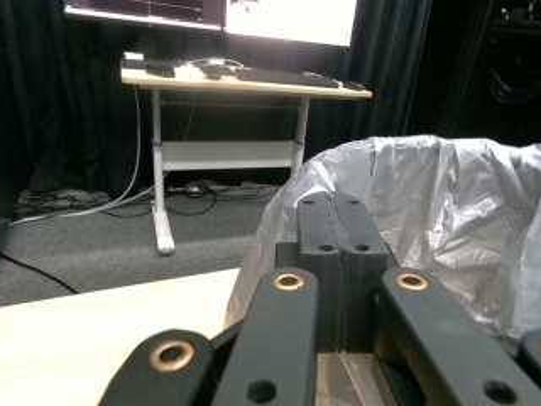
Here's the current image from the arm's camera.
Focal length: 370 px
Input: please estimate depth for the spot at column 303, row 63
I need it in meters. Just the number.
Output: 1.98
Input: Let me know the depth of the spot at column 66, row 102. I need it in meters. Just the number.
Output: 1.77
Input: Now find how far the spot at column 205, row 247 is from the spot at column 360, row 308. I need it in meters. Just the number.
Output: 1.62
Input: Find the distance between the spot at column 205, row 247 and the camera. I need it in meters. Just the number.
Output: 1.66
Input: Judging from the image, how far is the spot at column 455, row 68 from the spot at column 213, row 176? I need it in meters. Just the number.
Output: 1.40
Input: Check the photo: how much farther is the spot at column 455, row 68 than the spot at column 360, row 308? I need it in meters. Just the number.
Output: 1.19
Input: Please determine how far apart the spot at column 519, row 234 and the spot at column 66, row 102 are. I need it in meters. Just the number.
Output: 1.97
